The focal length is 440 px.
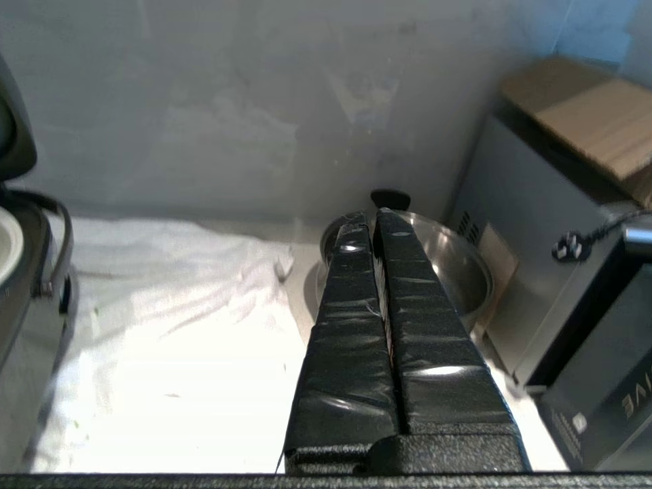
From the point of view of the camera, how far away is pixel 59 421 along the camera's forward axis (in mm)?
452

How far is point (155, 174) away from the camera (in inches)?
27.75

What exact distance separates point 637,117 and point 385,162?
36.3 centimetres

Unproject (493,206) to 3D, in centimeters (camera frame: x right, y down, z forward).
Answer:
(26.0, -6.0, 66.8)

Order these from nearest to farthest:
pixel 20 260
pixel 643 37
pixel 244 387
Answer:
pixel 20 260 < pixel 244 387 < pixel 643 37

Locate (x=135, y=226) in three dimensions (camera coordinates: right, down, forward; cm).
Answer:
(-30.4, -2.9, 71.5)

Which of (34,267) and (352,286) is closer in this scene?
(352,286)

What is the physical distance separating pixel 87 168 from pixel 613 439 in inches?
30.87

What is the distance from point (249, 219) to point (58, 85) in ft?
1.096

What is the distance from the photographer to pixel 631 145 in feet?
1.493

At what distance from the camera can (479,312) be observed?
1.833 feet

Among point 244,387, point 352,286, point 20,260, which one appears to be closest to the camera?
point 352,286

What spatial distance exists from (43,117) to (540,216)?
0.698m

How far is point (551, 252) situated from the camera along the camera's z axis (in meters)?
0.523

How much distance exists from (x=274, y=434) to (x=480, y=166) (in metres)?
0.515

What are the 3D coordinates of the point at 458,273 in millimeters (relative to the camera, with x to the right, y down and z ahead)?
(209, 45, 681)

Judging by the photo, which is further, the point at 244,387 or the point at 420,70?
the point at 420,70

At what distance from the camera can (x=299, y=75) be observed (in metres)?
0.641

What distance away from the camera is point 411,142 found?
724 millimetres

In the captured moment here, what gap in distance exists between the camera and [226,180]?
72.5cm

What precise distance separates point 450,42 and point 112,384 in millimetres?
635

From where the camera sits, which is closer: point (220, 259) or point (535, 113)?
point (535, 113)

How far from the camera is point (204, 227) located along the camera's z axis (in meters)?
0.742
